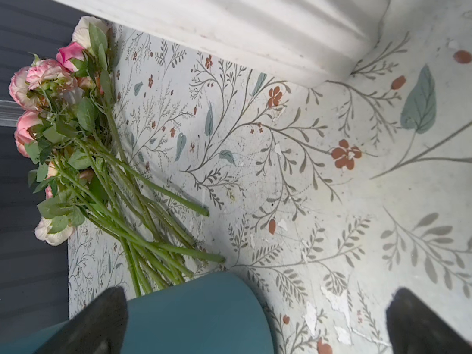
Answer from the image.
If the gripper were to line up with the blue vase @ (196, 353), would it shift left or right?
left
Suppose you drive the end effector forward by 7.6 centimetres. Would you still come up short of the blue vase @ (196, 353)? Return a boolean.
false
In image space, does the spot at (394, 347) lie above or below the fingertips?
below
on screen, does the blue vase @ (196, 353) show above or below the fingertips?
below
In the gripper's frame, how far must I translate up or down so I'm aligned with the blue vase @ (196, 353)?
down by 9.4 centimetres
